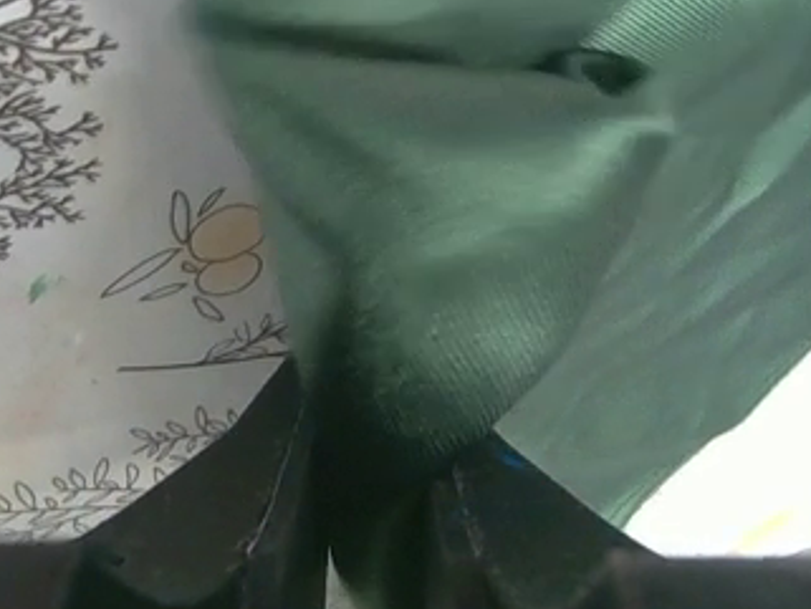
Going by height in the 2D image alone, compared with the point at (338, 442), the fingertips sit higher.
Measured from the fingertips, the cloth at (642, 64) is 0.059 metres away.
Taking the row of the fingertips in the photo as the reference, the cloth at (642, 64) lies above it.
